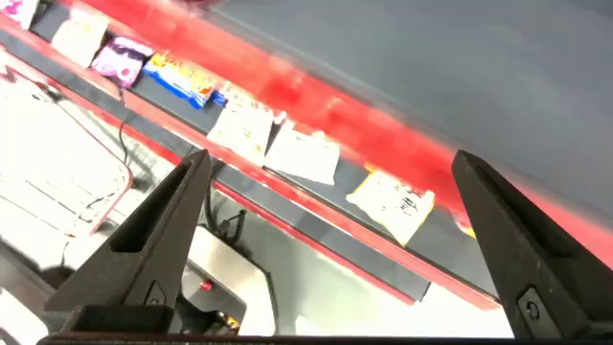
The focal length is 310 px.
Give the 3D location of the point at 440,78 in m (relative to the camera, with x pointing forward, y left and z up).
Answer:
(0.203, -0.085, 0.063)

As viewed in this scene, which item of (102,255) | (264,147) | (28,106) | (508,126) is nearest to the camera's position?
(102,255)

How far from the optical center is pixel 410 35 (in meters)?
0.213

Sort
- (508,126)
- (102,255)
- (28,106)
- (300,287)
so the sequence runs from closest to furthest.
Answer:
1. (102,255)
2. (508,126)
3. (300,287)
4. (28,106)

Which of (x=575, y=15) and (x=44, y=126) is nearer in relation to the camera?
(x=575, y=15)

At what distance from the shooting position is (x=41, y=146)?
46.41 inches

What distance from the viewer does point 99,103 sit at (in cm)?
110.6

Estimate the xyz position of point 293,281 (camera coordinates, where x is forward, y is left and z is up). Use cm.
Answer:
(102.4, 4.5, -34.2)

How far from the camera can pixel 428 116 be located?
0.636 feet

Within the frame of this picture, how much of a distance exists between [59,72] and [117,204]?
525mm

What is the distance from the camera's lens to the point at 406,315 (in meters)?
0.980

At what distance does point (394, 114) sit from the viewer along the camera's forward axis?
0.642 ft

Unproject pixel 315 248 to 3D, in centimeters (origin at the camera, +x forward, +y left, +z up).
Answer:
(99.7, -2.6, -23.0)

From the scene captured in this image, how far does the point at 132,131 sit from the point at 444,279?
3.535 ft

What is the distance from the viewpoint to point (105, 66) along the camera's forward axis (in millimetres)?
683

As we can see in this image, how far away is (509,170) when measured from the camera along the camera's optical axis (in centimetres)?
18.4

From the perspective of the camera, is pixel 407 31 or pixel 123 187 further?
pixel 123 187

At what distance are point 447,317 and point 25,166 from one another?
1564 mm

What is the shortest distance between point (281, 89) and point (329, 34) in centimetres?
4.9

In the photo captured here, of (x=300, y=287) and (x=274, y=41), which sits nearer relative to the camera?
(x=274, y=41)

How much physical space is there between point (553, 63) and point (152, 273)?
25.6 centimetres

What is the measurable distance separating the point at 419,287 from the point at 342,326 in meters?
0.266

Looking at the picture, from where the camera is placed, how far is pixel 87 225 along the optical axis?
1.108 m
